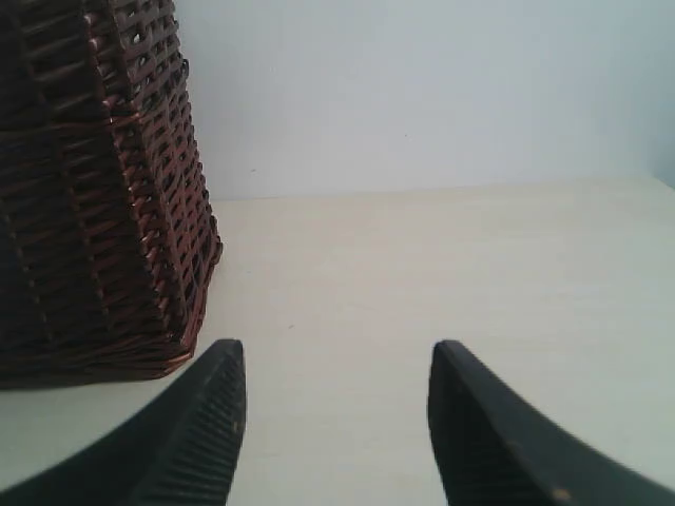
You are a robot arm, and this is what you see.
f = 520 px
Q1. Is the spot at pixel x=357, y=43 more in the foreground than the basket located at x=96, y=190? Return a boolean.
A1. false

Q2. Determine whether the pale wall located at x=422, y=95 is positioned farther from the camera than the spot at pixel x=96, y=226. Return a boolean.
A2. true

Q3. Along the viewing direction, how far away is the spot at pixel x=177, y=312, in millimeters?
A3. around 408mm

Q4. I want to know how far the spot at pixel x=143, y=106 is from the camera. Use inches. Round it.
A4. around 14in

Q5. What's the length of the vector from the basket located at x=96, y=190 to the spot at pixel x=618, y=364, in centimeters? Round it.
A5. around 40cm

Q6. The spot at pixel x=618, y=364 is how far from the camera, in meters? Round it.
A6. around 0.40m

